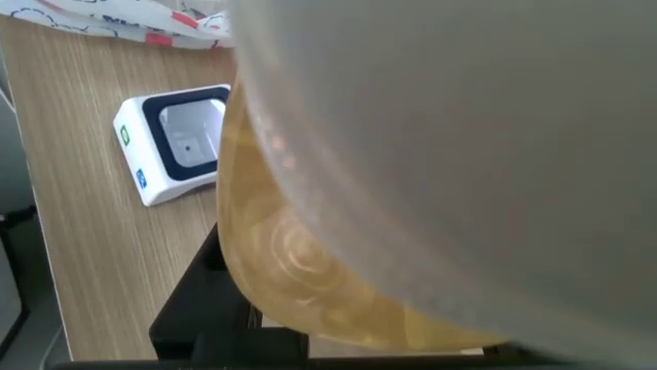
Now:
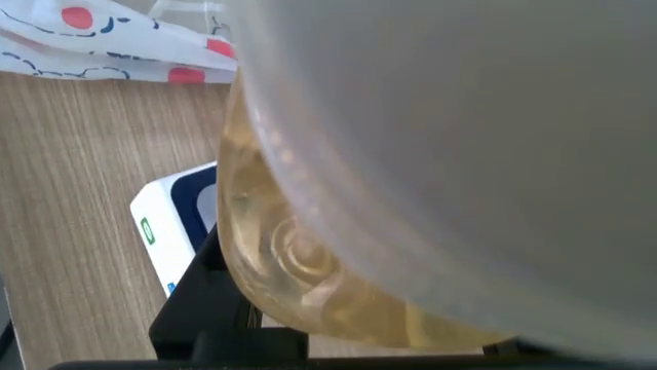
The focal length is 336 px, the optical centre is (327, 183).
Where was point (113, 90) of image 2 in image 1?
[105, 44]
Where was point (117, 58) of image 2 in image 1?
[109, 21]
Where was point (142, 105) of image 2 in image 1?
[125, 57]
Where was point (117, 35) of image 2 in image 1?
[112, 4]
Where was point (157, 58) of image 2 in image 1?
[137, 22]
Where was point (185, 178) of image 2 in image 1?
[152, 100]
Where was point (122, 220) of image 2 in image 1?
[107, 132]
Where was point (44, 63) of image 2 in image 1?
[59, 18]
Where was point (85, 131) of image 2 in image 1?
[84, 70]
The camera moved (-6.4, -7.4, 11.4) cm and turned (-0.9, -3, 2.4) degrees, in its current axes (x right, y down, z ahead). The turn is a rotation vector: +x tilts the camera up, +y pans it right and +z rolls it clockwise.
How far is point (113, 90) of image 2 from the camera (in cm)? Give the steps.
In image 1: (105, 44)
Lens distortion: small
Without the rotation = (105, 44) rotated by (0.9, 3, -2.4) degrees = (123, 51)
Parallax in y = 51 - 90 = -39 px
Pixels from centre = 51 - 183 = -132 px
Depth = (focal length * move down - pixels from centre * move ahead) / parallax = (336 * (-7.4) - (-132) * 11.4) / (-39) = (-2486.4 - (-1504.8)) / (-39) = -981.6 / (-39) = 25.2 cm
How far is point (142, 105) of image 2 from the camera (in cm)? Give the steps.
In image 1: (125, 57)
Lens distortion: small
Without the rotation = (125, 57) rotated by (0.9, 3, -2.4) degrees = (142, 63)
Parallax in y = 63 - 105 = -42 px
Pixels from centre = 63 - 183 = -120 px
Depth = (focal length * move down - pixels from centre * move ahead) / parallax = (336 * (-7.4) - (-120) * 11.4) / (-42) = (-2486.4 - (-1368)) / (-42) = -1118.4 / (-42) = 26.6 cm
